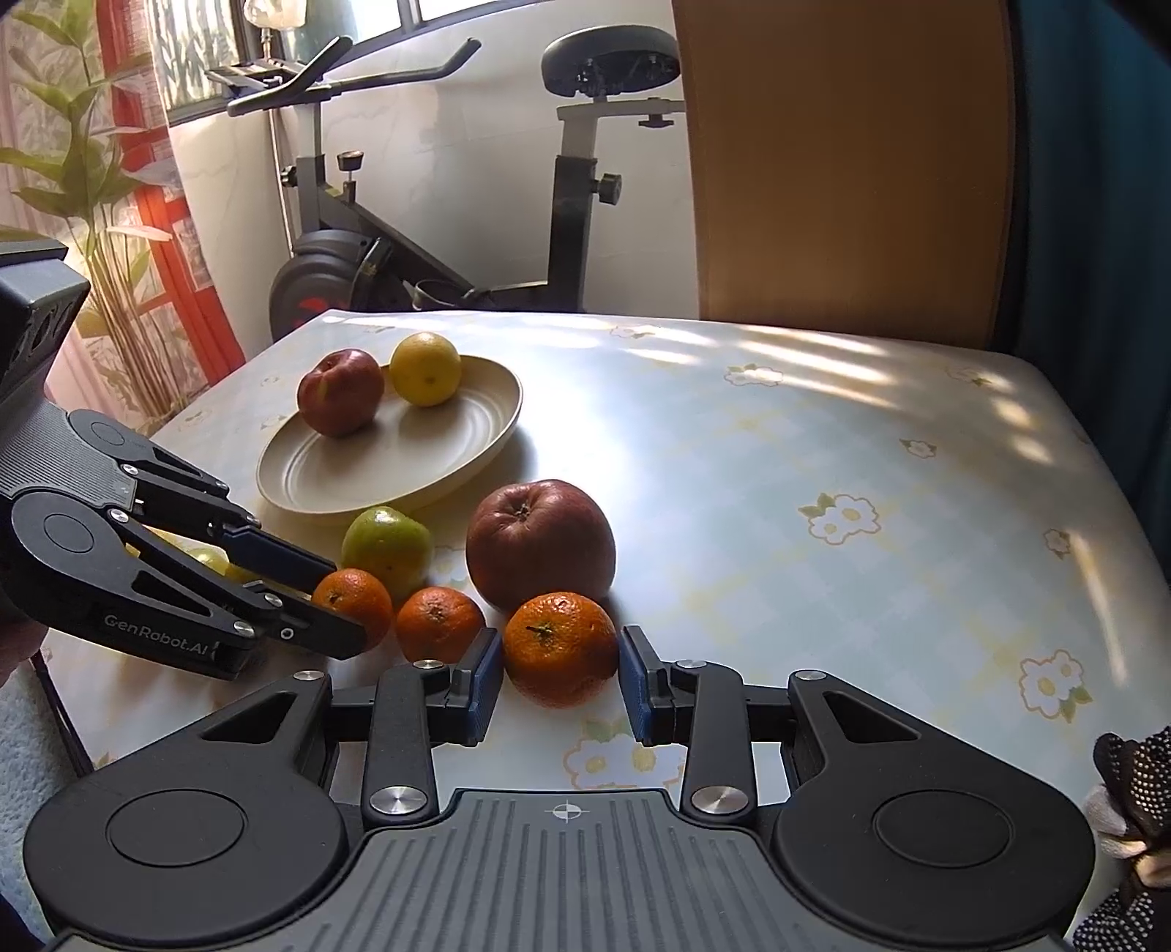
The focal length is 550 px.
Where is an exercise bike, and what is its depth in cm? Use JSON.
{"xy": [351, 262], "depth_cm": 98.8}
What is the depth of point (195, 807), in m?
0.047
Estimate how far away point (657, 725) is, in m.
0.097
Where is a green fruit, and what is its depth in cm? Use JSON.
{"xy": [384, 543], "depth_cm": 25.1}
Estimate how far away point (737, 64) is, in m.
0.339
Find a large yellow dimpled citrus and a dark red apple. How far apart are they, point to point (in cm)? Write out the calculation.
Large yellow dimpled citrus: pixel (424, 365), depth ≈ 38.2 cm
Dark red apple: pixel (542, 537), depth ≈ 21.5 cm
Offset across the image ≈ 14.9 cm
Depth offset = 38.2 − 21.5 = 16.7 cm
Distance = √(offset across the image² + depth offset²) = √(14.9² + 16.7²) = 22.4 cm
